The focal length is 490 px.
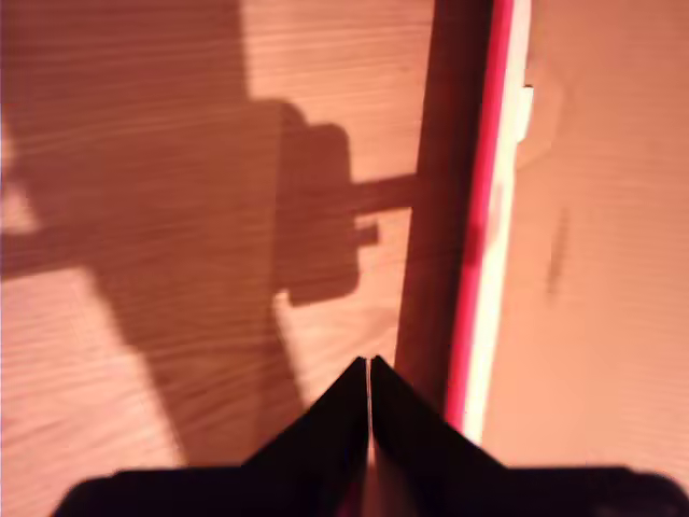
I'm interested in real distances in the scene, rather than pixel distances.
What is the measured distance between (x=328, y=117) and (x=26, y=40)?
10.7 cm

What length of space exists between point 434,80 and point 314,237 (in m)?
0.083

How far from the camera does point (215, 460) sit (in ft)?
0.662

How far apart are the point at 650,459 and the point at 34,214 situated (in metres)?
0.305

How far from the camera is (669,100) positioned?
230 millimetres

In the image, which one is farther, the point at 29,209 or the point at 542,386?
the point at 542,386

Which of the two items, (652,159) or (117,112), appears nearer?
(117,112)

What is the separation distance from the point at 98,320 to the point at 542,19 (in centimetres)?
22.0

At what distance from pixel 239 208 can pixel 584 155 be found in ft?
0.521

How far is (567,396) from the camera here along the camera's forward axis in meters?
0.242

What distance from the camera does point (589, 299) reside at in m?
0.239

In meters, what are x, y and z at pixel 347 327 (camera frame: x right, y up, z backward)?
(-0.004, -0.026, -0.209)

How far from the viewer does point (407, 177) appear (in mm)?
207

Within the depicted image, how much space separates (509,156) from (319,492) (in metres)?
0.169

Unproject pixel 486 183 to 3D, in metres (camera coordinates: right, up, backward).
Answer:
(0.052, 0.034, -0.197)

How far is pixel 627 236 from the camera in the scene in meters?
0.239

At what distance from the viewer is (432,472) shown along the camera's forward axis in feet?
0.226

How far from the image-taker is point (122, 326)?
0.185 meters

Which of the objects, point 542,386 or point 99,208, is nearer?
point 99,208

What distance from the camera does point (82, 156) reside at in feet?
0.570

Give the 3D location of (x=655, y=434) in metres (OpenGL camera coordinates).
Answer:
(0.155, -0.086, -0.254)
